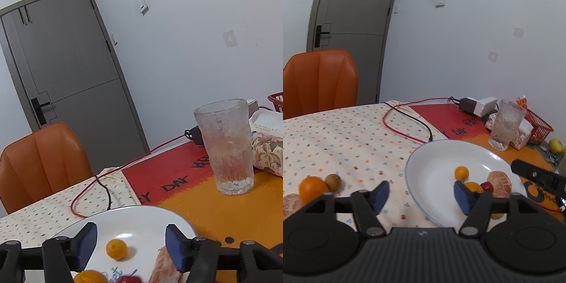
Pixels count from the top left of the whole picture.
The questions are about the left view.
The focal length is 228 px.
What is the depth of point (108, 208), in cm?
39.9
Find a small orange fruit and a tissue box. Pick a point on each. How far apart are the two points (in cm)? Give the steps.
Small orange fruit: at (117, 249), depth ≈ 25.5 cm
Tissue box: at (279, 146), depth ≈ 28.0 cm
Offset across the image ≈ 26.6 cm
Depth offset = 28.0 - 25.5 = 2.5 cm
Distance = √(offset across the image² + depth offset²) = √(26.6² + 2.5²) = 26.7 cm
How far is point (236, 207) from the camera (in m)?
0.284
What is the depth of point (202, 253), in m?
0.082
